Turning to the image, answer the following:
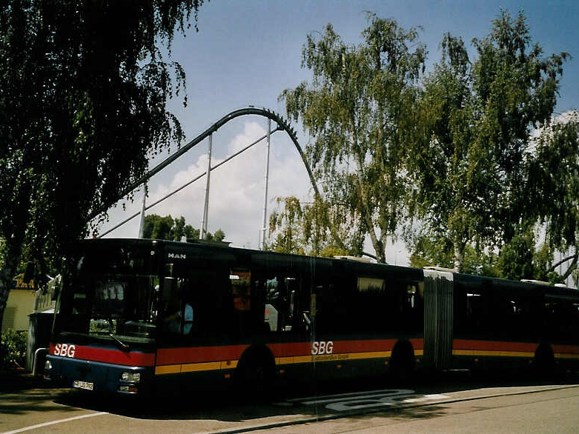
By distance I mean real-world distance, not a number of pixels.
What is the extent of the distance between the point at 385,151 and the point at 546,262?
15951mm

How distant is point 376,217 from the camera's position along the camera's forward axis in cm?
2694

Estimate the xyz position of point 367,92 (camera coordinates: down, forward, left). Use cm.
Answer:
(-539, 2691, -336)

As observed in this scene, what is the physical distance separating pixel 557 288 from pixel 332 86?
12.7 meters

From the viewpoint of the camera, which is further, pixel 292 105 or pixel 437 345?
pixel 292 105

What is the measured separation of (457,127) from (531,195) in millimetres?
5136

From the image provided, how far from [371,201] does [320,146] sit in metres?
3.27

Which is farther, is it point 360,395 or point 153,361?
point 360,395

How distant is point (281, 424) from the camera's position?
1002 centimetres

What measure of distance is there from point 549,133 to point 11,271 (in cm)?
2759

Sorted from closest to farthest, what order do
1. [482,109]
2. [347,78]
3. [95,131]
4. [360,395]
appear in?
[95,131], [360,395], [347,78], [482,109]

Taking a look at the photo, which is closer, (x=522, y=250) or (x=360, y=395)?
(x=360, y=395)

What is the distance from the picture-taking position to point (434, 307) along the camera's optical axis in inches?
679

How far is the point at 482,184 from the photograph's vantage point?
104ft

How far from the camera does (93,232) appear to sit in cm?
1291

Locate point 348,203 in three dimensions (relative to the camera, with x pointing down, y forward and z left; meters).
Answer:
(-0.59, 26.88, -2.56)

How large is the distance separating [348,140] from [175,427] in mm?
19398

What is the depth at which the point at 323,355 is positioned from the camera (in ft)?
44.1

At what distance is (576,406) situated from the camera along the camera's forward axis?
1333 cm

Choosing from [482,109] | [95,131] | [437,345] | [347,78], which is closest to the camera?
[95,131]

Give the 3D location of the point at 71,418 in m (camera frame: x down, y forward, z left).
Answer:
(2.98, 9.20, 3.22)

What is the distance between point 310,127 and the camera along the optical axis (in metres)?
27.1

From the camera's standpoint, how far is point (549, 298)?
818 inches
